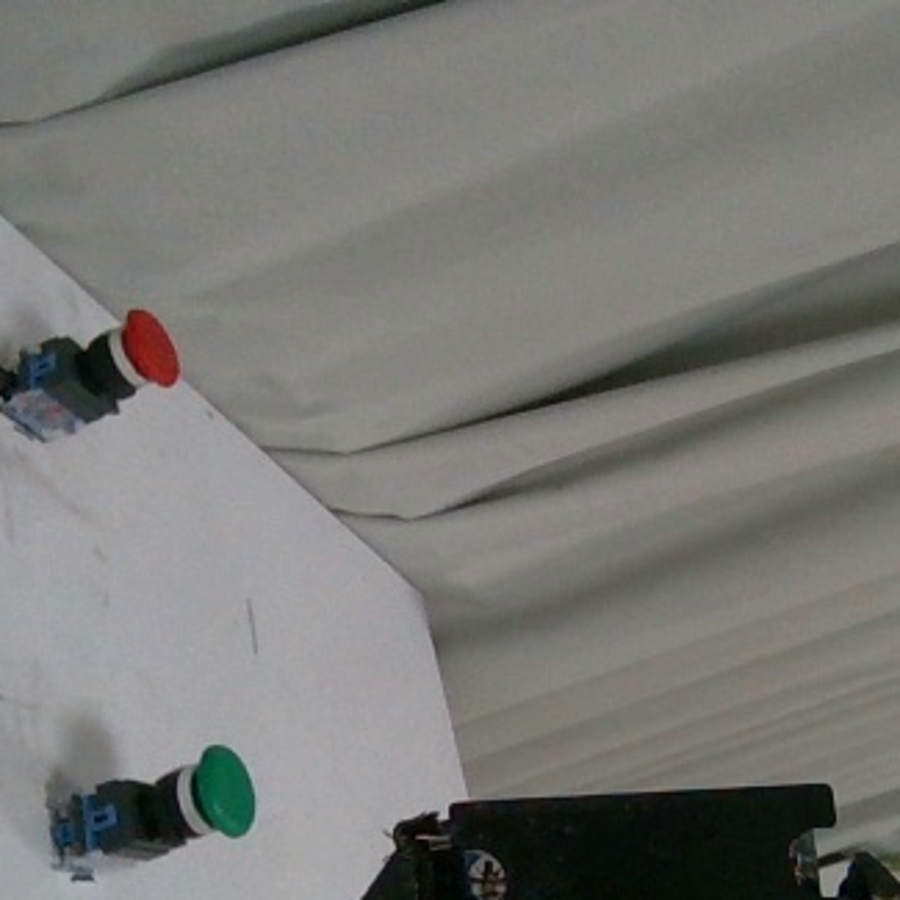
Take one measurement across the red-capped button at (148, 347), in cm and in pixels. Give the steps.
True size ~ 3.6 cm
Edges: (128, 313), (171, 384)
Size in pixels = sqrt((171 - 128)**2 + (384 - 313)**2) = 83 px
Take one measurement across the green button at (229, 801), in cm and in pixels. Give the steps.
True size ~ 3.6 cm
Edges: (205, 752), (244, 831)
Size in pixels = sqrt((244 - 205)**2 + (831 - 752)**2) = 88 px
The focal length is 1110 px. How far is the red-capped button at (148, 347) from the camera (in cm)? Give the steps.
Distance from the camera = focal length * true size / size in pixels = 1110 * 3.6 / 83 = 48.1 cm
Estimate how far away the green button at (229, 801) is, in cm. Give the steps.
Distance from the camera = focal length * true size / size in pixels = 1110 * 3.6 / 88 = 45.4 cm
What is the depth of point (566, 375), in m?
0.755
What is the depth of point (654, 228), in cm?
63.4
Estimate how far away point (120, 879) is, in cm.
47.2
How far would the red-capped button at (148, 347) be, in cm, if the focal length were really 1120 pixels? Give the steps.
Distance from the camera = focal length * true size / size in pixels = 1120 * 3.6 / 83 = 48.6 cm
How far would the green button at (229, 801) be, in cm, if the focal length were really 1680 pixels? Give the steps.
Distance from the camera = focal length * true size / size in pixels = 1680 * 3.6 / 88 = 68.7 cm
